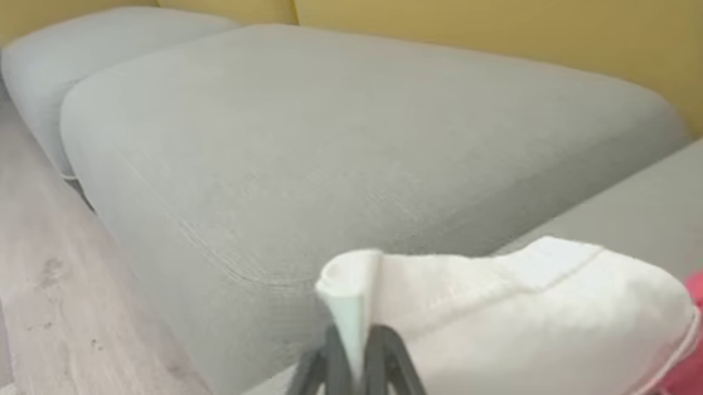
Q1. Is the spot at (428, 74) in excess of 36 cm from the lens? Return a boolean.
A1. true

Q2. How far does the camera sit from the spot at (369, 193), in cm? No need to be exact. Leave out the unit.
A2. 57

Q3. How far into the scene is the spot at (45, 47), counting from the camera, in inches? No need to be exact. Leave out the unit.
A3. 74

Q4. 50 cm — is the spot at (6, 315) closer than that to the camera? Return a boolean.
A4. false

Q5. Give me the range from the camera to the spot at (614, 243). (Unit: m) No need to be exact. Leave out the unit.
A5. 0.39

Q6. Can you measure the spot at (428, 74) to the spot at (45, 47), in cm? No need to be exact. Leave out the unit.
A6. 148

